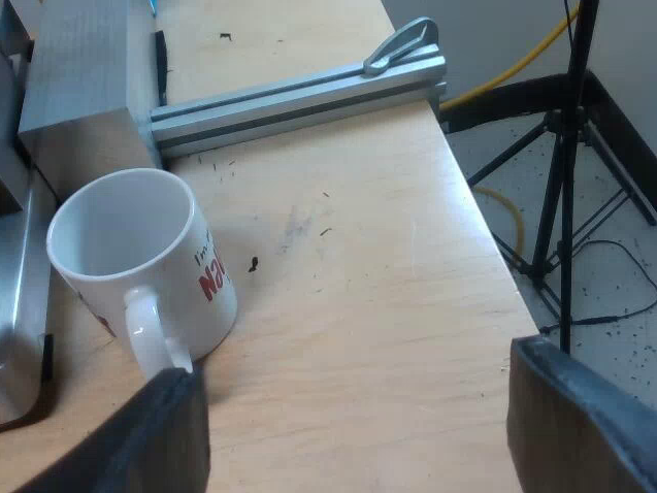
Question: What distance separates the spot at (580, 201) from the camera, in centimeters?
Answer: About 147.8cm.

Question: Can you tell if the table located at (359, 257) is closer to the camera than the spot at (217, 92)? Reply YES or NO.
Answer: YES.

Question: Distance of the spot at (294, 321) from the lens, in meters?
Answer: 0.403m from the camera.

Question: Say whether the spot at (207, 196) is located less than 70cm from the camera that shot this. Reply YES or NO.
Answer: YES.

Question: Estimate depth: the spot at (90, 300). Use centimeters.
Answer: The depth is 33.9cm.

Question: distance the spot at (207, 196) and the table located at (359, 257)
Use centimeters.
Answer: That's roughly 13.8cm.

